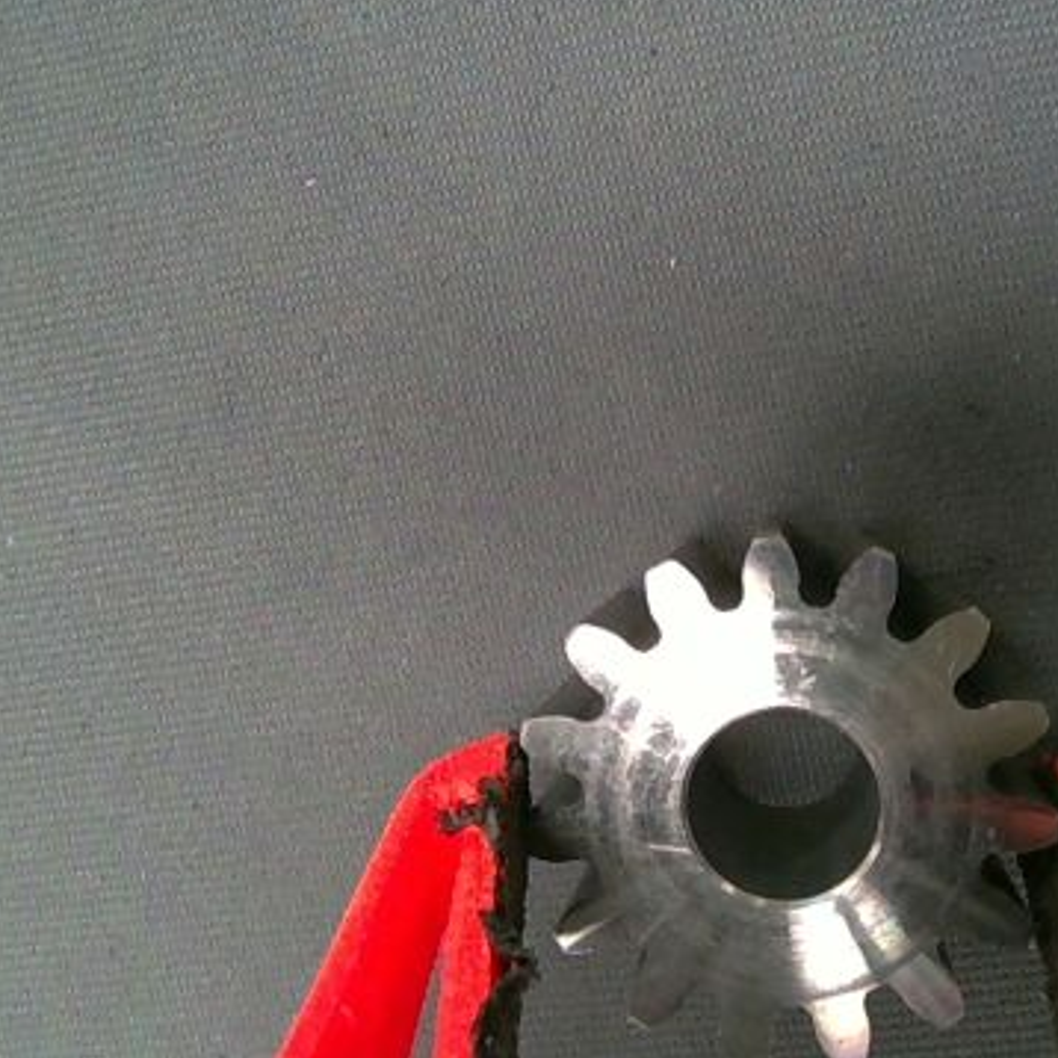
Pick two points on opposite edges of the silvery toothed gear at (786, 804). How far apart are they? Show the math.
Actual span: about 3.5 cm
Opposite edges: (550, 844), (984, 771)
Span in pixels = sqrt((984 - 550)^2 + (844 - 771)^2) = 440 px
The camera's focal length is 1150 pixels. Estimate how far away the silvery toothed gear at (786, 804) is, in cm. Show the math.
Distance = focal length * actual span / span in pixels = 1150 * 3.5 / 440 = 9.1 cm
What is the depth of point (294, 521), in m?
0.115
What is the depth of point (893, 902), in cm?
8.8
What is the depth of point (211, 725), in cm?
11.7
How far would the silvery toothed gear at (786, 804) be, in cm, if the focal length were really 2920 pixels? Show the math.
Distance = focal length * actual span / span in pixels = 2920 * 3.5 / 440 = 23.2 cm
